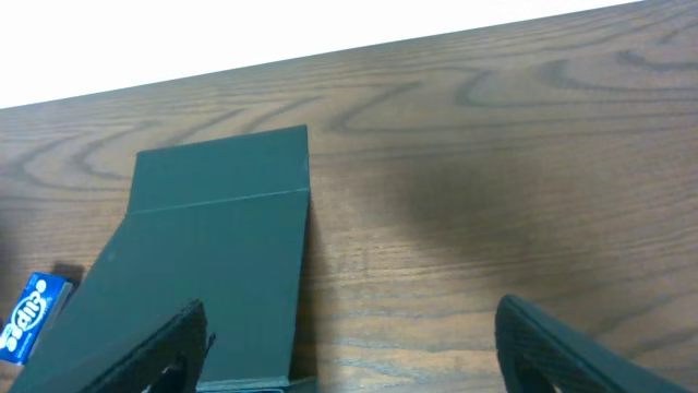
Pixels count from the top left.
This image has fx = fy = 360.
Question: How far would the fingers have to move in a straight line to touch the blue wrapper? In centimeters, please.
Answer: 37.1 centimeters.

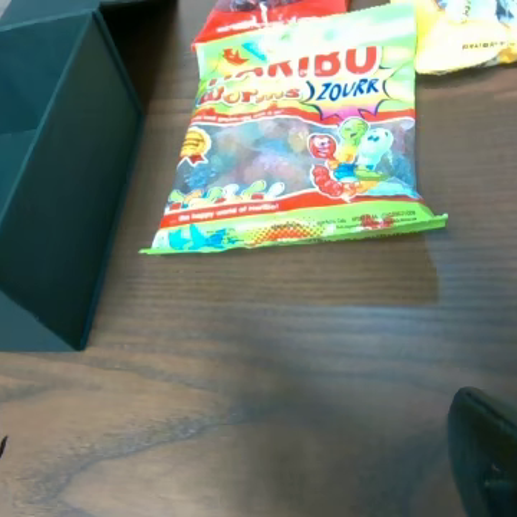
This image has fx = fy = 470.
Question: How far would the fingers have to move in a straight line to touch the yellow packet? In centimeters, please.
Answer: 27.5 centimeters.

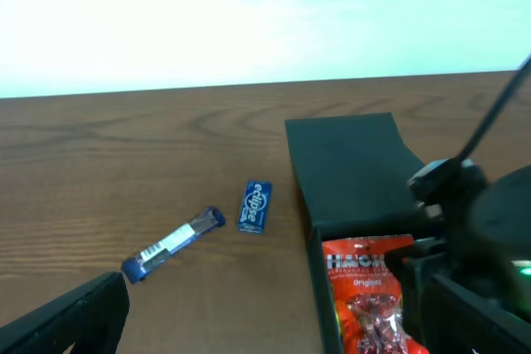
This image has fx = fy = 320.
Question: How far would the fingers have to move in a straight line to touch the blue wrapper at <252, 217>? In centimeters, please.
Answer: 35.7 centimeters.

